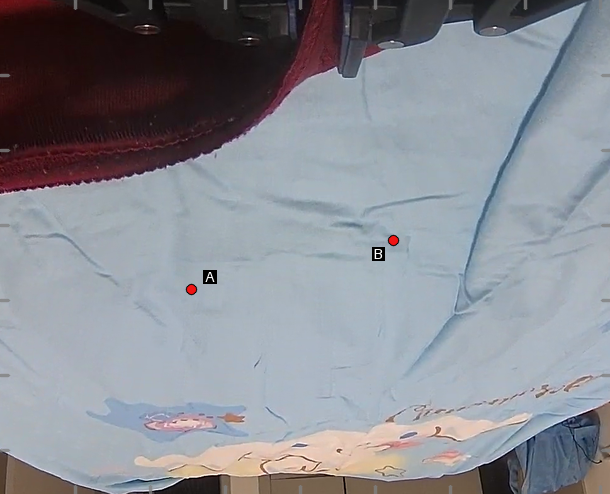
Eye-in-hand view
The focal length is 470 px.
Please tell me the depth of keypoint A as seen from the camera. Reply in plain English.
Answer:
The z-distance from the camera to keypoint A is 0.350 m.
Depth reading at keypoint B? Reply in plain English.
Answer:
In camera coordinates, keypoint B has a depth of 0.305 m.
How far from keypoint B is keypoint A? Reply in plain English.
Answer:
Taking depth into account, keypoint A and keypoint B are 0.154 m apart.
